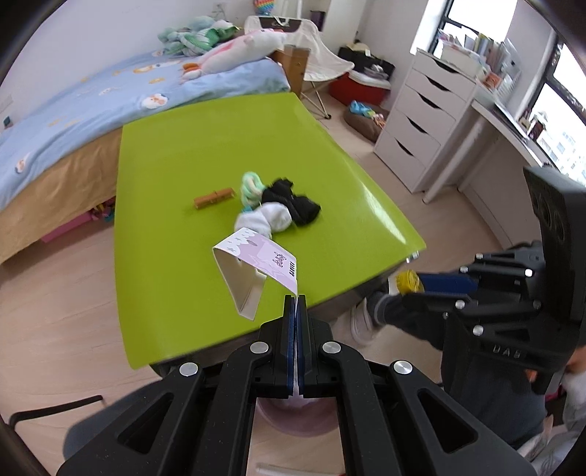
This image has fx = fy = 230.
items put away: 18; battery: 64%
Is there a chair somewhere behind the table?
Yes, there is a white chair behind the table.

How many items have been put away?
18 items have been put away.

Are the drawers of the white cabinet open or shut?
They are shut.

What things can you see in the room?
I can see a green table with a few small items on it, a bed with blue bedding and soft toys, a white chair, a white drawer cabinet, a desk and a black gripper.

The point near <256, 262> is it farther from camera than the spot at <323, 440>? Yes or no?
No

Depth-wise, the spot at <241, 148> or the spot at <283, 110>: which comes first?
The spot at <241, 148>

Figure out whether the spot at <366, 238> or the spot at <450, 328> is nearer the camera.
The spot at <450, 328>

I want to know how far the spot at <176, 194> is from the camera. Roughly is fine.
12 inches

